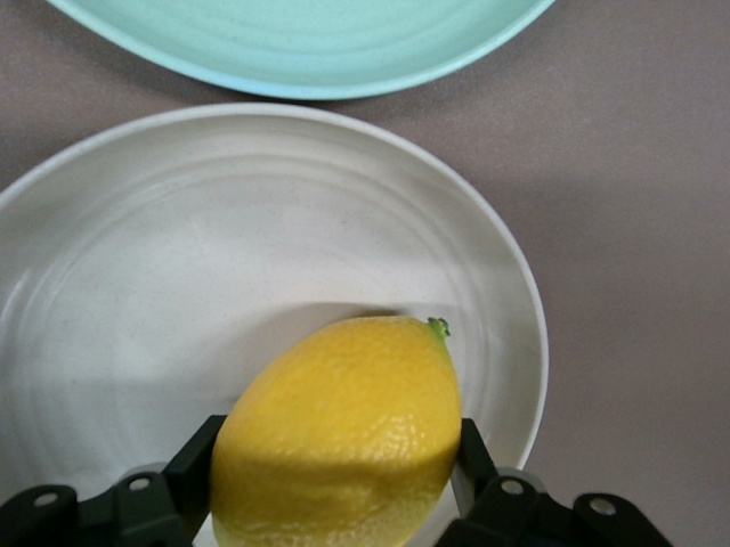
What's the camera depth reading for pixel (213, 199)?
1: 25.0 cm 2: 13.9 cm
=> 2: 13.9 cm
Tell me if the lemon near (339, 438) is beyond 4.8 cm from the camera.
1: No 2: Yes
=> 2: Yes
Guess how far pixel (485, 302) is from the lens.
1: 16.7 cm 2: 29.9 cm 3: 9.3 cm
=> 1: 16.7 cm
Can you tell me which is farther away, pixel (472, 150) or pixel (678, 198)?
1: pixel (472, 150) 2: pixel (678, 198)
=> 2: pixel (678, 198)
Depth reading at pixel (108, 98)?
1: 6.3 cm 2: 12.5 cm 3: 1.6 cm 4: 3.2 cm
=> 2: 12.5 cm
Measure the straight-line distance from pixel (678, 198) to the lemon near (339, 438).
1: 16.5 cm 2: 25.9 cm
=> 1: 16.5 cm
